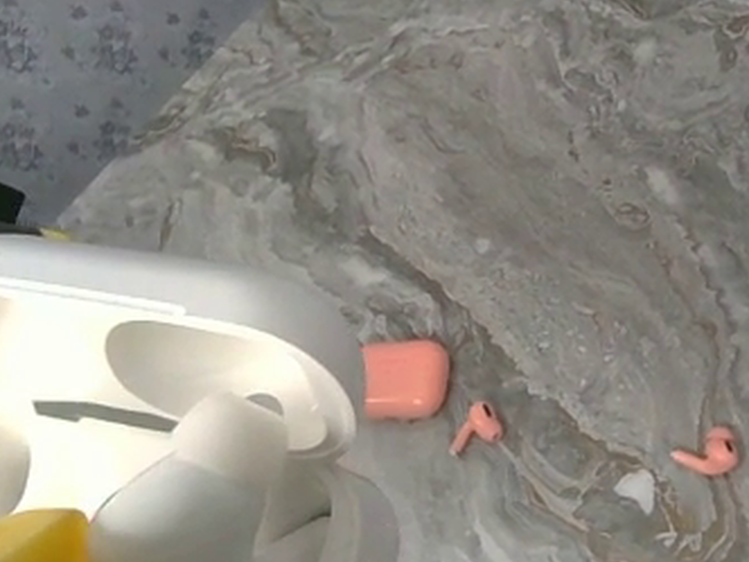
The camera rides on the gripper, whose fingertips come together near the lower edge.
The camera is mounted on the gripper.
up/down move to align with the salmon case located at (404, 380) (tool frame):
down by 22.6cm
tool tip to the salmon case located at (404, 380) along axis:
32.6cm
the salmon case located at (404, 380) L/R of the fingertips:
left
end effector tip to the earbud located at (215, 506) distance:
3.0cm
